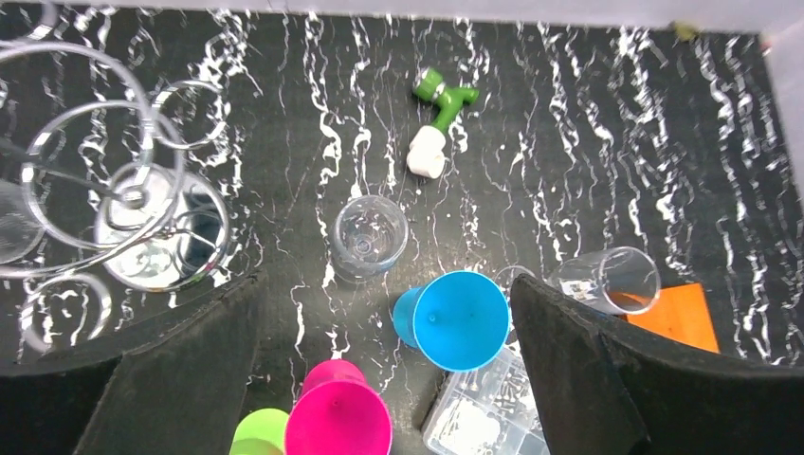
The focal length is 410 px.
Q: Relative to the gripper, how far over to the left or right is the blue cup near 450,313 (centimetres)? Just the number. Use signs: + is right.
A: 6.2
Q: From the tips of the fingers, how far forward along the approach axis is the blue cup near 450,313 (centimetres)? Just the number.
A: 13.0
